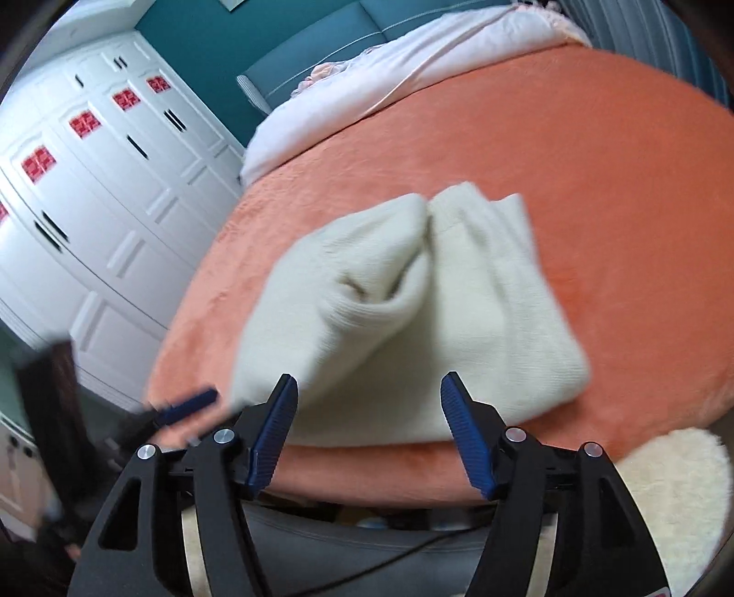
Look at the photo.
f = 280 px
How much is the distance from point 414,177 to point 556,458?
A: 0.69 m B: 1.08 m C: 0.44 m
Answer: C
How far is point 388,116 from where the picture was taken?
A: 1.32 m B: 0.41 m C: 0.23 m D: 0.74 m
Answer: D
Is distance camera to point 414,177 smaller than 0.3 m?
A: Yes B: No
Answer: B
How far into the scene is point 367,393, counting from the camera?
A: 0.21 m B: 0.14 m
Answer: A
What's the depth to point 575,408?
A: 0.23 m B: 0.15 m C: 0.10 m D: 0.06 m
Answer: B
